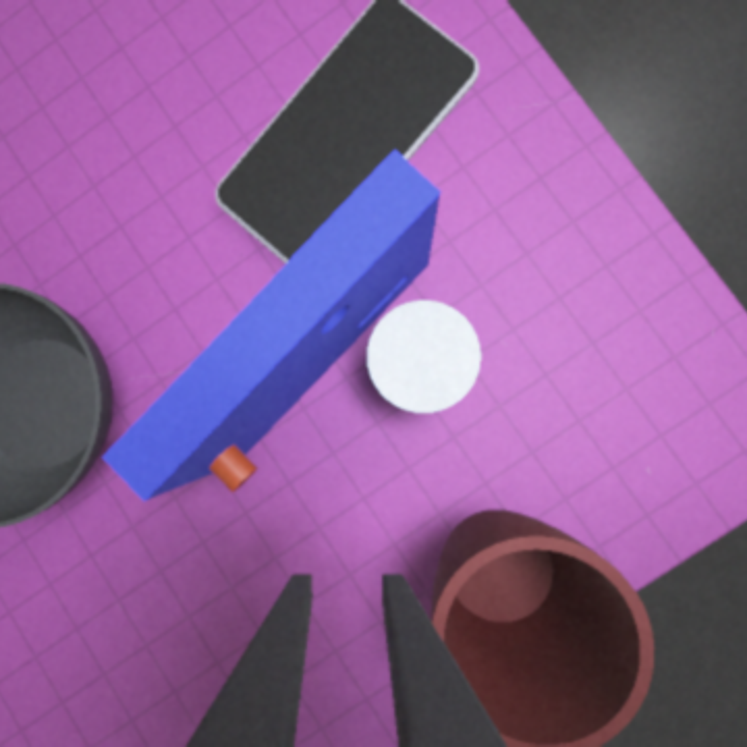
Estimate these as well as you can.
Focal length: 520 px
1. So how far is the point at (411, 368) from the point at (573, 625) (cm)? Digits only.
14.8
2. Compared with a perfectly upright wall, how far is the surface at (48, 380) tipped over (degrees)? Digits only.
90
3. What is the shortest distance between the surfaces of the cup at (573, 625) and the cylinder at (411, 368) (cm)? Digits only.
5.6
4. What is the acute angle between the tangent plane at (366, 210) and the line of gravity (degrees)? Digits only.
90
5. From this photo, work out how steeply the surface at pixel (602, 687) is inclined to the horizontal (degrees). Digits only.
87
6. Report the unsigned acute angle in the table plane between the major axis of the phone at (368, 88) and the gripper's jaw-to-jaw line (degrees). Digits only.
49
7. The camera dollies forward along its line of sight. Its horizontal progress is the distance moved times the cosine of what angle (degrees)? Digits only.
86
